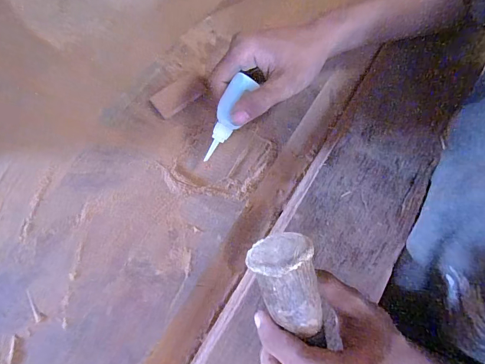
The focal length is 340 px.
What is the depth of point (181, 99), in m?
0.365
